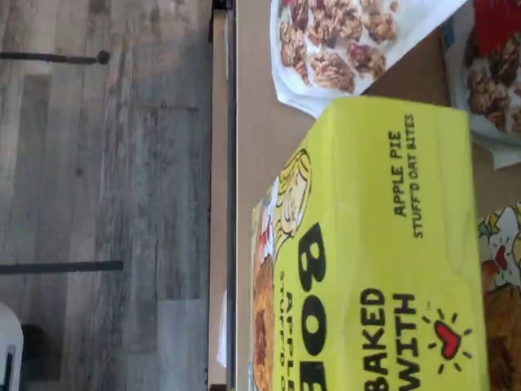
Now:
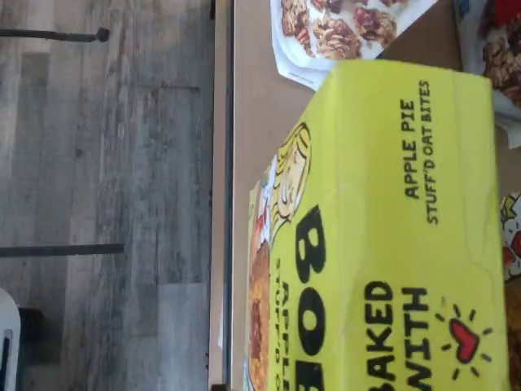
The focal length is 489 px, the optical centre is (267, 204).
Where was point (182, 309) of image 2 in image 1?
[181, 325]
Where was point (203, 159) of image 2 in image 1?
[202, 177]
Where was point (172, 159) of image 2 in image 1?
[171, 177]
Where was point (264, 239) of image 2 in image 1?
[268, 254]
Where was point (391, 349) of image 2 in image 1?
[384, 347]
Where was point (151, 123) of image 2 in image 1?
[151, 142]
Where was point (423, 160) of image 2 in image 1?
[409, 183]
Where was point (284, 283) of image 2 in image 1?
[288, 292]
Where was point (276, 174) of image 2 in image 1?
[278, 194]
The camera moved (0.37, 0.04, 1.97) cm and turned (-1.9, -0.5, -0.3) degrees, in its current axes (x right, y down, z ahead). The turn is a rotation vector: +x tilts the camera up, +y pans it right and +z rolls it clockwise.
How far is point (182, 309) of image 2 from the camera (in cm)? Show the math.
In image 1: (181, 325)
Lens distortion: small
Without the rotation = (181, 325) rotated by (1.9, 0.5, 0.3) degrees = (185, 307)
Shift in x = 185 - 182 = 3 px, too small to triangulate
Estimated depth: about 96.2 cm
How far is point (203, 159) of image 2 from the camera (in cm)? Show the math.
In image 1: (202, 177)
Lens distortion: small
Without the rotation = (202, 177) rotated by (1.9, 0.5, 0.3) degrees = (206, 160)
Shift in x = 206 - 203 = 3 px, too small to triangulate
Estimated depth: about 104.3 cm
